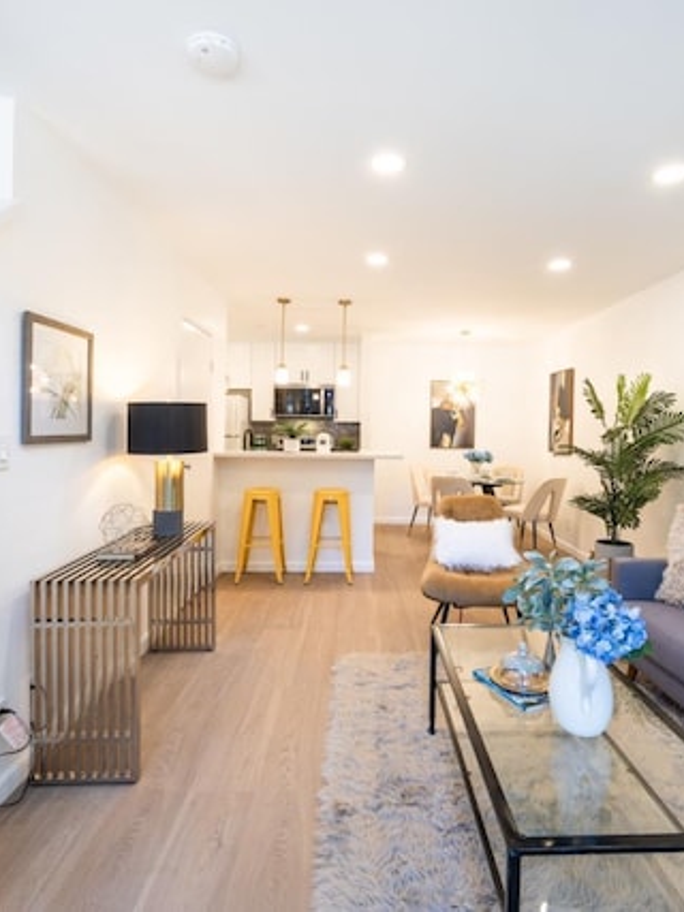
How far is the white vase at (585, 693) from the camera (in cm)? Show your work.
Opposite edges: (570, 640), (570, 734)
Real span: about 27.6 cm
Span in pixels = 734 - 640 = 94 px
Focal length: about 580 px
Depth = focal length * real span / span in pixels = 580 * 27.6 / 94 = 170.3 cm
